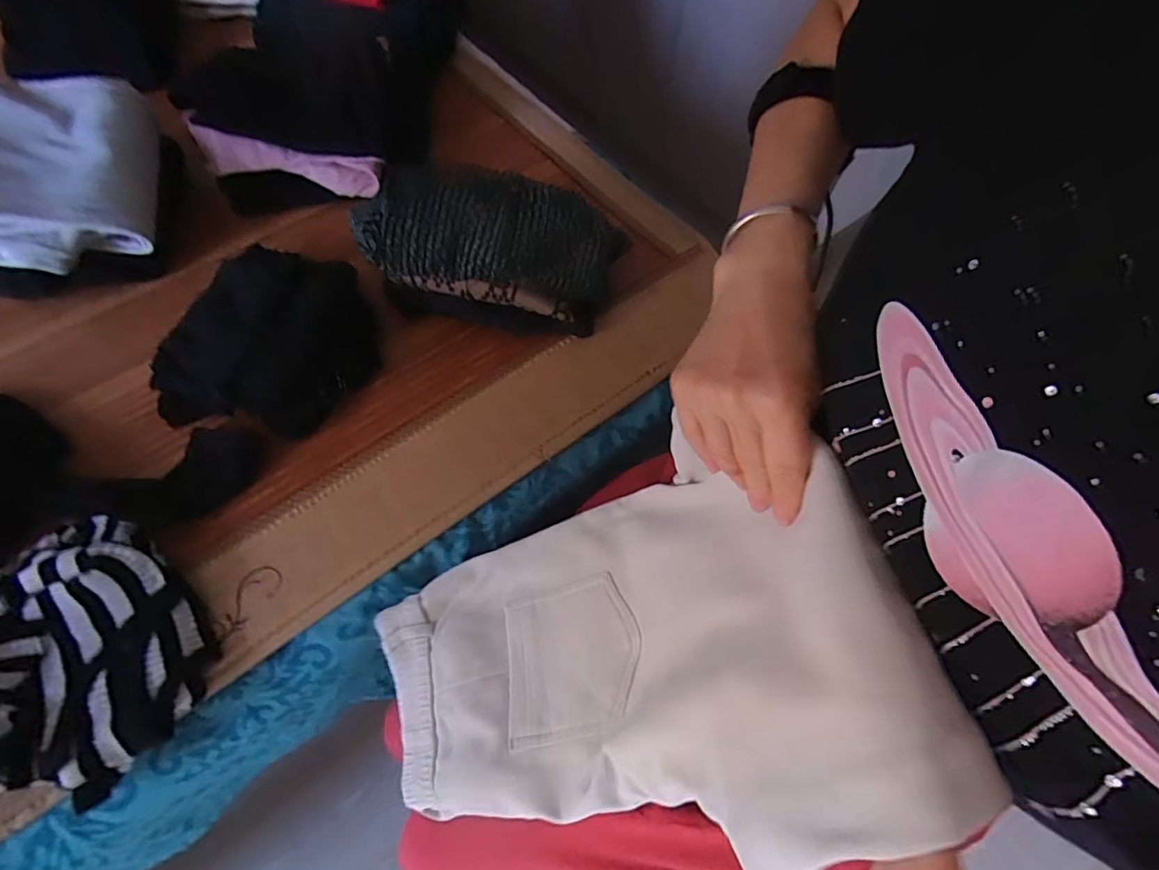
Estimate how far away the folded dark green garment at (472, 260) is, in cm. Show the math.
Edge pixels: (350, 210), (622, 255)
True size ≈ 32.1 cm
Apparent size = √((622 - 350)² + (255 - 210)²) = 276 px
Focal length ≈ 530 px
Depth = focal length × true size / apparent size = 530 × 32.1 / 276 = 61.6 cm
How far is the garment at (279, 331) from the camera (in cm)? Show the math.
Edge pixels: (150, 363), (382, 362)
True size ≈ 26.1 cm
Apparent size = √((382 - 150)² + (363 - 362)²) = 232 px
Depth = focal length × true size / apparent size = 530 × 26.1 / 232 = 59.6 cm
